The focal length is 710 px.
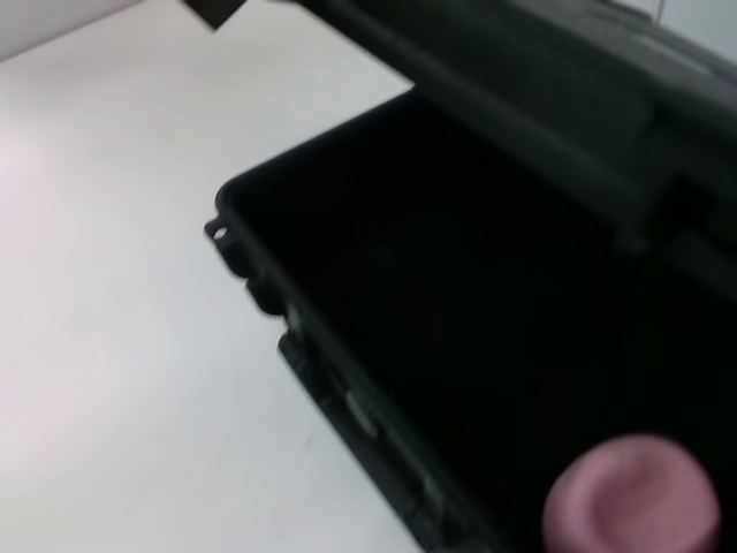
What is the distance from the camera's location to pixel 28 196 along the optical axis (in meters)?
0.494

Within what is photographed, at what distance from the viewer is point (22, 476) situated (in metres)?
0.379

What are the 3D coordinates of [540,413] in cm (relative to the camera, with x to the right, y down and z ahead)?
(9.3, 7.0, 35.1)

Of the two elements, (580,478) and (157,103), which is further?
(157,103)

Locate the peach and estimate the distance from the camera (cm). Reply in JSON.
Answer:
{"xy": [630, 499], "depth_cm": 27.1}

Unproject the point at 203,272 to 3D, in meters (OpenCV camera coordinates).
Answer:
(-0.089, 0.001, 0.437)

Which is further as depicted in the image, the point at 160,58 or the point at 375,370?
the point at 160,58

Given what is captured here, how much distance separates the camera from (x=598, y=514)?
269 millimetres

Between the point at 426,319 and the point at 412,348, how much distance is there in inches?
0.74

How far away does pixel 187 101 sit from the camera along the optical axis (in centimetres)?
53.0

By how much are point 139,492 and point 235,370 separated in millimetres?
77

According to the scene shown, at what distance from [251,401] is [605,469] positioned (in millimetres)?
183

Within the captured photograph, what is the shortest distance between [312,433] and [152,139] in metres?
0.261

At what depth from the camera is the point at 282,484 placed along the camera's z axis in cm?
35.1

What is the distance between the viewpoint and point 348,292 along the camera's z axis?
40.0 cm

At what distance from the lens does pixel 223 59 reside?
0.551m

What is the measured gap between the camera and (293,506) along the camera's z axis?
0.344m

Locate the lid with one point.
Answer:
(540, 104)

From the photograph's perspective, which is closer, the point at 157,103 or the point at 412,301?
the point at 412,301
